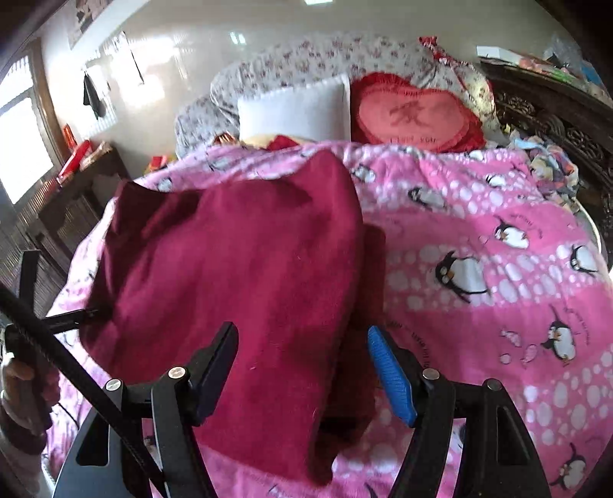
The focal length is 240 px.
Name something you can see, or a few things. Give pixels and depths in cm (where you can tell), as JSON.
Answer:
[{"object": "blanket", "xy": [479, 268], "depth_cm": 17.3}, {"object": "floral quilt", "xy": [307, 61], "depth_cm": 59.9}, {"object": "dark carved headboard", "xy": [556, 123]}, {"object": "dark wooden cabinet", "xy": [77, 199]}, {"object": "red heart cushion", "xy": [418, 115], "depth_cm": 51.2}, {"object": "white pillow", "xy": [299, 111], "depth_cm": 60.5}]

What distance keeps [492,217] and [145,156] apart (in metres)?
1.91

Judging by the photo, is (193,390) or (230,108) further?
(230,108)

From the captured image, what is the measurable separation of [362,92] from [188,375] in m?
0.83

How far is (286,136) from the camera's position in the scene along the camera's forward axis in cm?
59.9

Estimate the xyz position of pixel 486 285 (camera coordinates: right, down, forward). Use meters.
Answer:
(0.164, 0.019, 0.162)

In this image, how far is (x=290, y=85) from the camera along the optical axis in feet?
2.16

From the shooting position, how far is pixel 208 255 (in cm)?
21.8

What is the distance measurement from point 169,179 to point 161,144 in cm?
125.2

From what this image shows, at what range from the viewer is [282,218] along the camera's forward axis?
199 millimetres

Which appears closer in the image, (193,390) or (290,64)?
(193,390)

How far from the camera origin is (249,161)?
1.399 feet

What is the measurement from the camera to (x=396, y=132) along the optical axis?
55.0cm

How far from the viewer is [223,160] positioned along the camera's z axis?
1.446 ft

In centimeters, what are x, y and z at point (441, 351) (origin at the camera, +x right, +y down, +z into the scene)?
(10.5, 6.6, 14.7)

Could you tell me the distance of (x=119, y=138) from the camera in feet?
3.95

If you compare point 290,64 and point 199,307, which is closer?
point 199,307

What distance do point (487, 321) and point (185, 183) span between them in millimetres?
498
